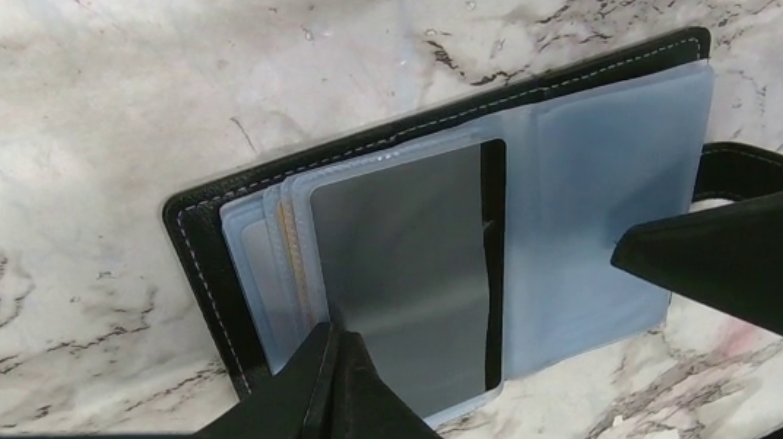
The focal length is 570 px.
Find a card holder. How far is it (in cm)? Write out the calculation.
Location: (453, 248)
Endpoints: (215, 337), (694, 177)
Size in pixels = √((694 - 215)² + (337 - 177)²) = 505 px
Actual size ≈ 15.1 cm
Distance from the camera = focal length × actual size / size in pixels = 570 × 15.1 / 505 = 17.0 cm
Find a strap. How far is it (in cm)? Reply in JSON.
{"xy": [736, 171], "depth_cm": 18.7}
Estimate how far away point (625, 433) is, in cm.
26.4
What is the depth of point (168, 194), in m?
0.13
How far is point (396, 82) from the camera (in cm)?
13.8
